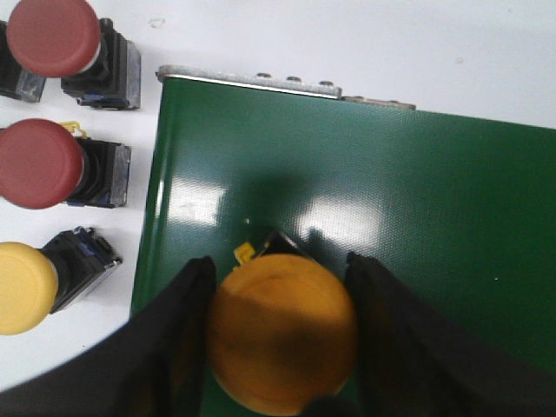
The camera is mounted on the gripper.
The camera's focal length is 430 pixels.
viewer distance to the surface at <398, 193> (cm): 18.5
farther object (the surface at <380, 32> | the surface at <245, 105>): surface at <380, 32>
more distant: the surface at <517, 111> or the surface at <375, 325>: surface at <517, 111>
range to the surface at <453, 198> (cm): 18.5
measured depth of the surface at <196, 251> (cm): 18.4
estimated 3D distance, the surface at <196, 251> to the surface at <245, 105> (cm): 6.6
dist the surface at <453, 198> to the surface at <517, 111> (cm): 11.2
